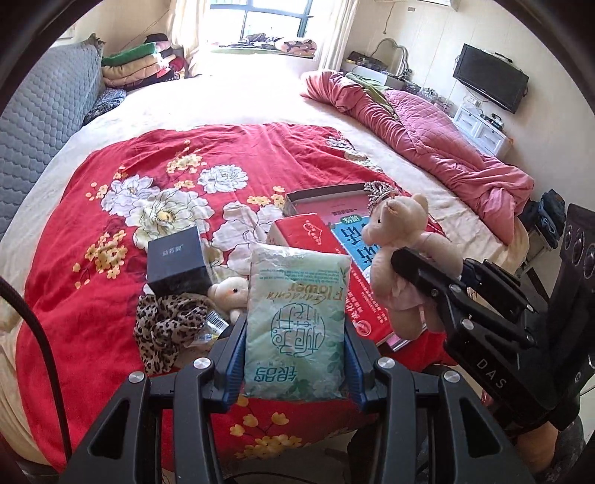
Operator: Estimate the camera's range to pixel x=253, y=227.
Robot: 366 mm
Operator: Is pixel x=402, y=382 or is pixel x=400, y=352 the farther one from the camera?
Robot: pixel x=400, y=352
Operator: between pixel x=228, y=256 and pixel x=245, y=176 which is further from camera
Robot: pixel x=245, y=176
Operator: Give the depth of pixel x=125, y=194 relative to the camera.
Robot: 375 mm
Operator: Give me the depth of pixel x=290, y=357.
Robot: 92 mm
Operator: How far is pixel x=400, y=352 from pixel x=290, y=357?
Robot: 257 mm
Operator: What distance is there between pixel x=245, y=176 and pixel x=402, y=382?
Robot: 473 mm
